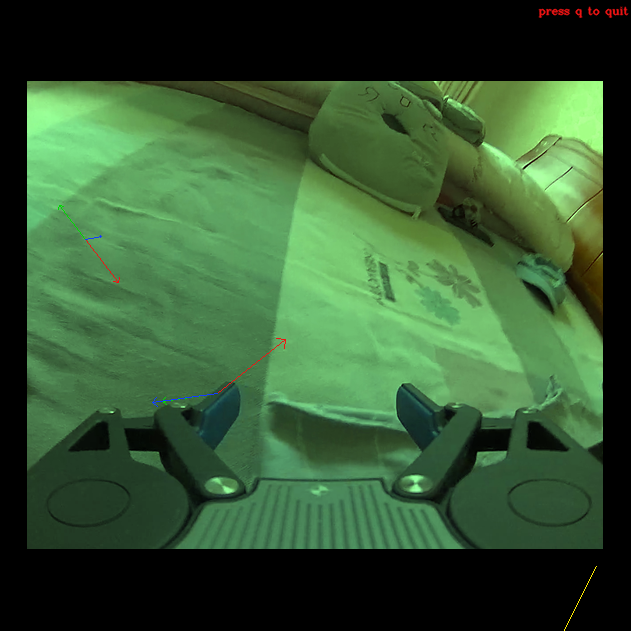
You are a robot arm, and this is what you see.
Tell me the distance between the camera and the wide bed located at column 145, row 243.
10 inches.
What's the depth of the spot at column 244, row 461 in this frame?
7 inches.
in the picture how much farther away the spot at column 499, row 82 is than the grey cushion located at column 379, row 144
48 inches.
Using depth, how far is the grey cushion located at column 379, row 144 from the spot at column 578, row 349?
25 inches.
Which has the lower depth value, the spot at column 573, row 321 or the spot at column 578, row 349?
The spot at column 578, row 349.
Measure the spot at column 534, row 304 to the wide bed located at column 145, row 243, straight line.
28 inches.
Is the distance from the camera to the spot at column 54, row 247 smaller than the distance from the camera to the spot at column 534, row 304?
Yes.
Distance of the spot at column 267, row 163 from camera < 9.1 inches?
No.
